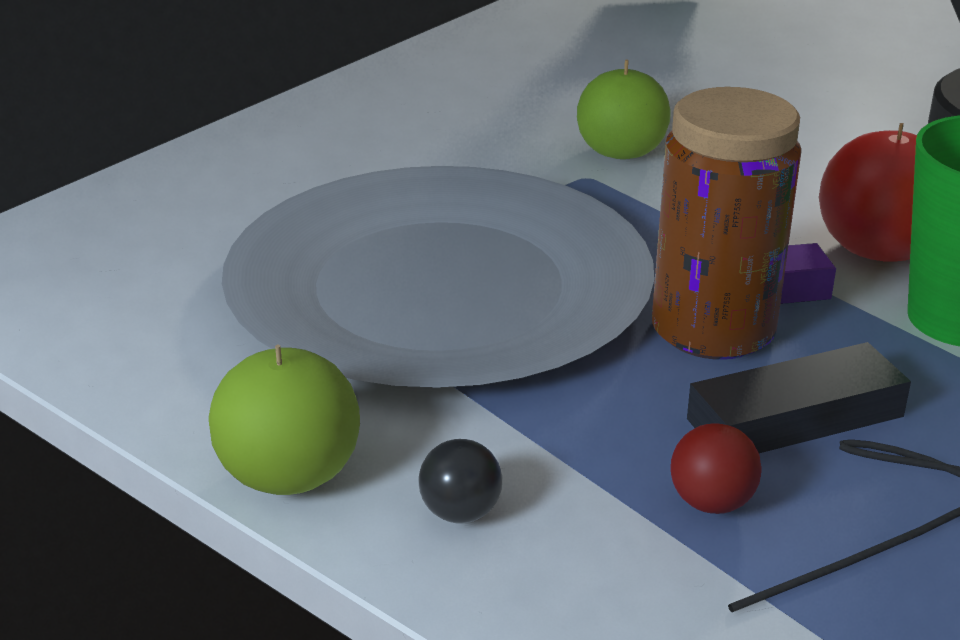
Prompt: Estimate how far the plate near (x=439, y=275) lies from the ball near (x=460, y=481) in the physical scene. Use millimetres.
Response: 232

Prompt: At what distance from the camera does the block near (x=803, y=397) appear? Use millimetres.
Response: 711

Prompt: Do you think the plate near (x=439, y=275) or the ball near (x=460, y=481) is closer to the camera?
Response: ball

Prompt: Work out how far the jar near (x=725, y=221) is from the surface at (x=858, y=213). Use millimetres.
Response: 146

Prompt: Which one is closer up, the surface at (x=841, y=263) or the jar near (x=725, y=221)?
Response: jar near (x=725, y=221)

